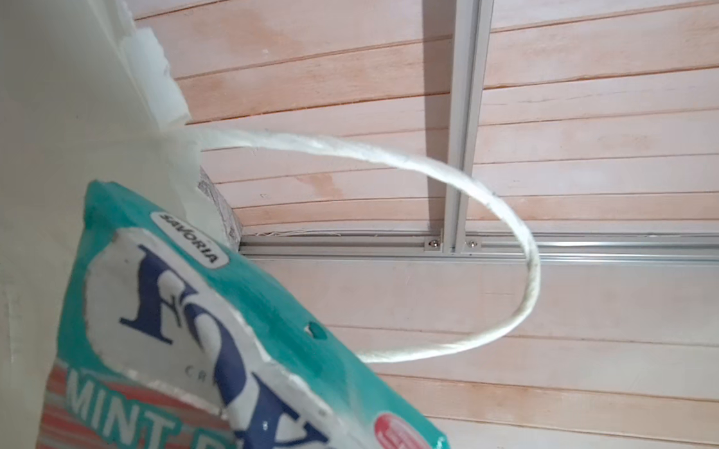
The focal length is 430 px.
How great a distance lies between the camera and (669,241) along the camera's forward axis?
690 mm

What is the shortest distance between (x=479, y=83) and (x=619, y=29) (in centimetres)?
13.1

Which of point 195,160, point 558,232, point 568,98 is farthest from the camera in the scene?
point 558,232

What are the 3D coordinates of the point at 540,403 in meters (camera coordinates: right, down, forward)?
(0.267, 0.252, 0.638)

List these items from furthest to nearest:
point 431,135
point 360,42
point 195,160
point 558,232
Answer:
point 558,232 → point 431,135 → point 360,42 → point 195,160

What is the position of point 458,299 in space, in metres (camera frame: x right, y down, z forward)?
(0.161, 0.119, 0.722)

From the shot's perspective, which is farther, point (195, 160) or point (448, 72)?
point (448, 72)

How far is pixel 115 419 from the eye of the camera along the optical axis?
0.078 metres

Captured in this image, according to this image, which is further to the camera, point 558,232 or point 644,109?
point 558,232

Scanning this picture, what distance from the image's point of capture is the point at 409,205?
2.307 ft

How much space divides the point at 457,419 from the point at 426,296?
7.48 inches

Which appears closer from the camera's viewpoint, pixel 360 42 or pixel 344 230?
pixel 360 42

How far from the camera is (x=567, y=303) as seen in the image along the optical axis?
2.292 ft

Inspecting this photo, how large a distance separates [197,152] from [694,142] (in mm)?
612

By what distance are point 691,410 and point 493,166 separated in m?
0.420

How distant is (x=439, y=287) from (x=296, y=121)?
0.352 meters

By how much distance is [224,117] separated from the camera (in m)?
0.564

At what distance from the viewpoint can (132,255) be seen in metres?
0.080

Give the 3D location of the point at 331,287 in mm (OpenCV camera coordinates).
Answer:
(-52, 108, 763)

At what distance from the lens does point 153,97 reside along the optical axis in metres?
0.123

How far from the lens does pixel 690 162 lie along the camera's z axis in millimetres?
581

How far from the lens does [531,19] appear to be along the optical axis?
44.9cm

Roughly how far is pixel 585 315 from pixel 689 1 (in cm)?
40.7
